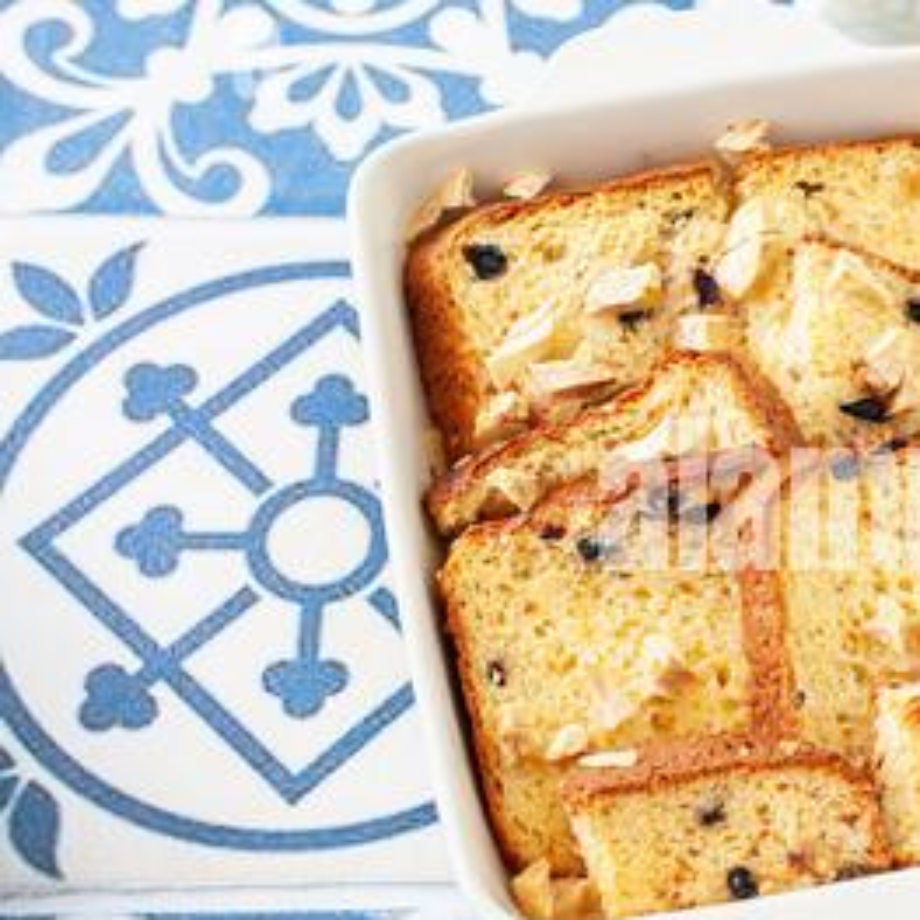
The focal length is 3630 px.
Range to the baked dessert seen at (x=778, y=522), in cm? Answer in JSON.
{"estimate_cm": 87}
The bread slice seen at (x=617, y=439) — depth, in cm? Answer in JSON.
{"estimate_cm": 89}
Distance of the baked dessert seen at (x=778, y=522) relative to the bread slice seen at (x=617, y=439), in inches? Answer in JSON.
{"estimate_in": 2}
